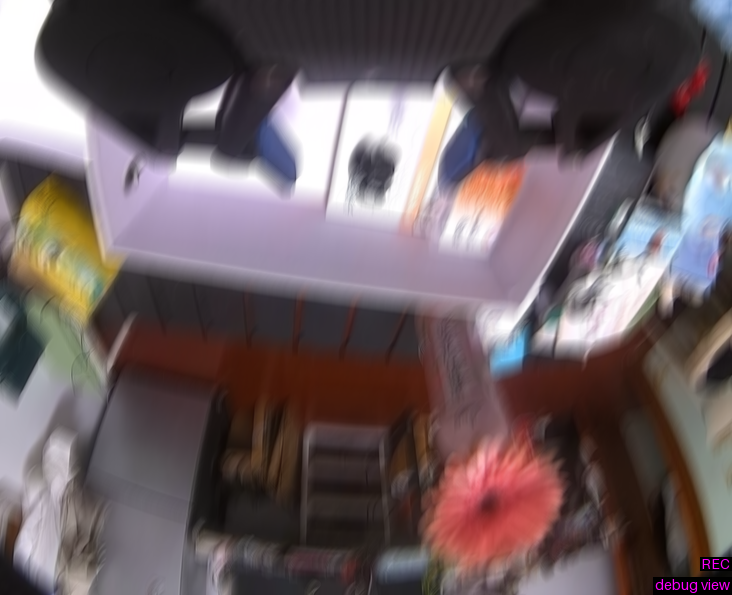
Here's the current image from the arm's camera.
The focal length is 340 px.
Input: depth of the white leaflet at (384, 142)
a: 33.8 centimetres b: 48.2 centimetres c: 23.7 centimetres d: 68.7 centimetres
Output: c: 23.7 centimetres
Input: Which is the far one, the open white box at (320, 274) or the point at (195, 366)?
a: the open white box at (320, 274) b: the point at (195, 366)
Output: b: the point at (195, 366)
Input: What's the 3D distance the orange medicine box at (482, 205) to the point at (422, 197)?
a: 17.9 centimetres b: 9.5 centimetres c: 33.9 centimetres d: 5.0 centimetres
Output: d: 5.0 centimetres
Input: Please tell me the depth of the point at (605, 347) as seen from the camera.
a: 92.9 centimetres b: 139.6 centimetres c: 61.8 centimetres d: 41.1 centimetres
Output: b: 139.6 centimetres
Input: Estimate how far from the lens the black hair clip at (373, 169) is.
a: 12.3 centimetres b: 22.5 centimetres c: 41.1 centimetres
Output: b: 22.5 centimetres
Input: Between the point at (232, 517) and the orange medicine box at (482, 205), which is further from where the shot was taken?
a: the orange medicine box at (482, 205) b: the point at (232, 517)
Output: b: the point at (232, 517)
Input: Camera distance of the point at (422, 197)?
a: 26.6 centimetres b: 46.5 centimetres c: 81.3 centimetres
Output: a: 26.6 centimetres
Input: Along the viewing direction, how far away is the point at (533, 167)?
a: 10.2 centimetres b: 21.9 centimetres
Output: b: 21.9 centimetres
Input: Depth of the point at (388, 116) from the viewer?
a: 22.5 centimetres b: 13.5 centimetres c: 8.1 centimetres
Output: a: 22.5 centimetres
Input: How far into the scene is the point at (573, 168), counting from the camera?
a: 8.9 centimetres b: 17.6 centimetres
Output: b: 17.6 centimetres
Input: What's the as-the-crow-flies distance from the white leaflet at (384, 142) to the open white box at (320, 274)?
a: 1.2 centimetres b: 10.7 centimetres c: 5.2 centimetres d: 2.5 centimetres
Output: b: 10.7 centimetres
